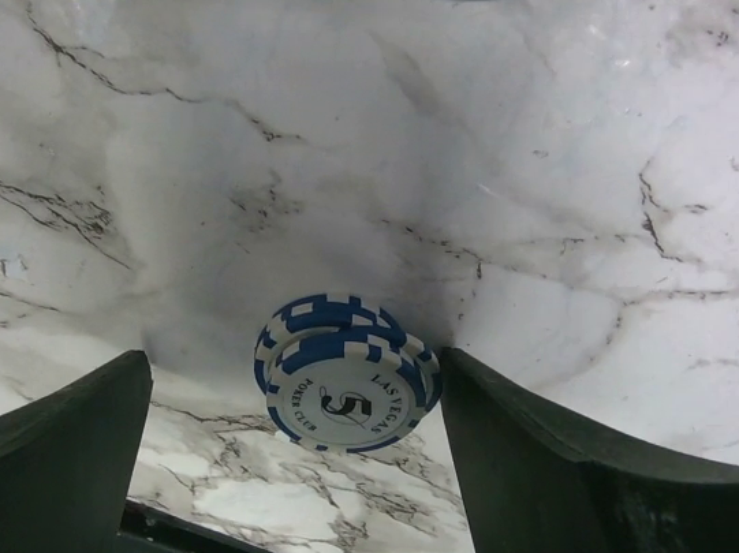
(1) Is the marble on the left or right of the gripper as seen in the photo?
Solution: left
(2) Still short of the marble after the jaws advance 4 cm straight ahead? (yes/no)
Solution: no
